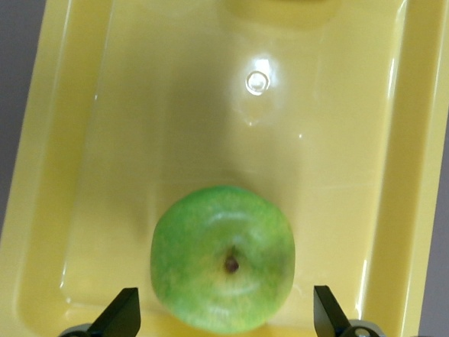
TCP aim correction toward the tray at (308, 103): Right 5.7 cm, up 11.2 cm
finger-to-green apple gap: 4.0 cm
tool tip to the tray along axis: 6.5 cm
